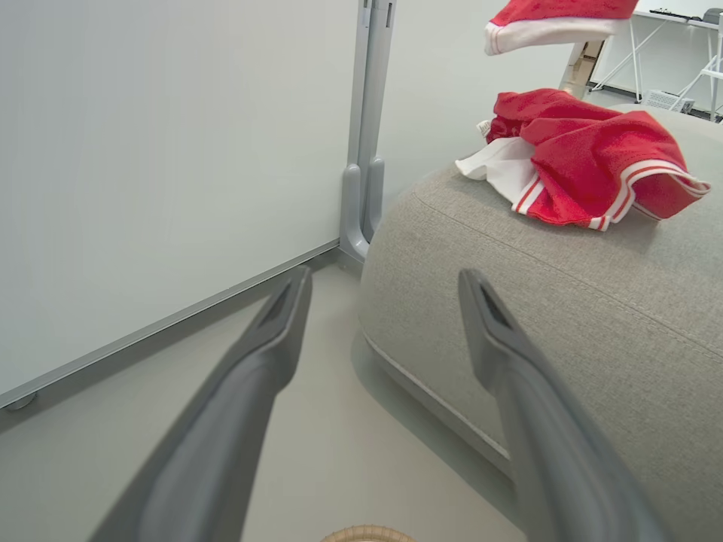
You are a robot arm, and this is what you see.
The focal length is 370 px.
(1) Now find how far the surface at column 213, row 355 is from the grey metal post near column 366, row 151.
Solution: ~18.0 in
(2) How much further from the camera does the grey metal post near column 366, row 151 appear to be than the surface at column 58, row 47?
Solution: ~15.0 in
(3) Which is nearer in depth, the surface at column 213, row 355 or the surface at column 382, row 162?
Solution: the surface at column 213, row 355
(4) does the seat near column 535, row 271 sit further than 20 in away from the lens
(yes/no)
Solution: no
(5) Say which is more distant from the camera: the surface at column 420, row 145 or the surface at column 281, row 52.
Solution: the surface at column 420, row 145
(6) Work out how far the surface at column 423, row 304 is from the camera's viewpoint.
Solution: ~15.9 in
